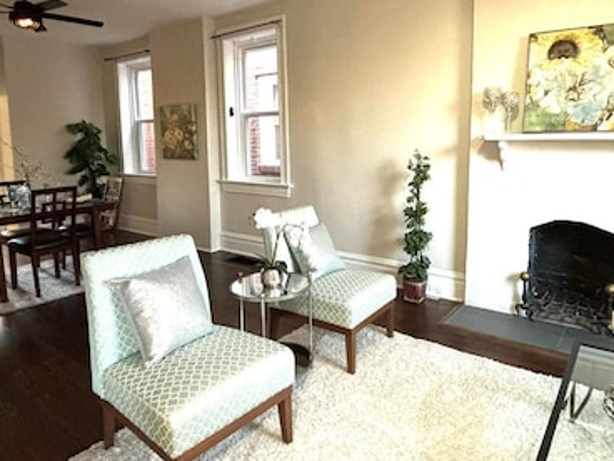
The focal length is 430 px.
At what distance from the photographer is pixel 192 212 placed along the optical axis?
18.6ft

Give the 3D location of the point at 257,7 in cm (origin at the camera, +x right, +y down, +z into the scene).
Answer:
(-52, -242, 445)

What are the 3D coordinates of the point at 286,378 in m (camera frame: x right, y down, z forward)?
(-0.08, 0.63, 1.96)

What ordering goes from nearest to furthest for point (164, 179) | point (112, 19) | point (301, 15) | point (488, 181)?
1. point (488, 181)
2. point (301, 15)
3. point (112, 19)
4. point (164, 179)

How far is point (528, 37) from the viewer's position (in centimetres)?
279

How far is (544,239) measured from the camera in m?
3.10

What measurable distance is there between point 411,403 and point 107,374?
56.6 inches

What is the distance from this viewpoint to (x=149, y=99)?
655cm

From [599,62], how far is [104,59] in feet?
21.7

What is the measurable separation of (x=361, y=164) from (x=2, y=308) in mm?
3246

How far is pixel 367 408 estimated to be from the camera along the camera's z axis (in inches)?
89.0

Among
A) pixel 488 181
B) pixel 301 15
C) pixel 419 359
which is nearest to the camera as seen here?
pixel 419 359

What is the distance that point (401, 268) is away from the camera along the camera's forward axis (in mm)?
3830

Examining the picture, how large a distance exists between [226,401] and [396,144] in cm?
268

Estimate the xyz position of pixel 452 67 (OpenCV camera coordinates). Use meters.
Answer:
(1.19, -1.33, 3.27)

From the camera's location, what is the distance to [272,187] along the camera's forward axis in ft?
15.8

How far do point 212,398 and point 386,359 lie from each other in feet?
4.38

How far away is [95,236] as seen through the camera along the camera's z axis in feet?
14.8

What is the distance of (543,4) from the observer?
2701 millimetres

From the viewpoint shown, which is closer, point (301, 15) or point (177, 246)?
point (177, 246)

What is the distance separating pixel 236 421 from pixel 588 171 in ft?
8.73

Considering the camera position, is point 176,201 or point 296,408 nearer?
point 296,408
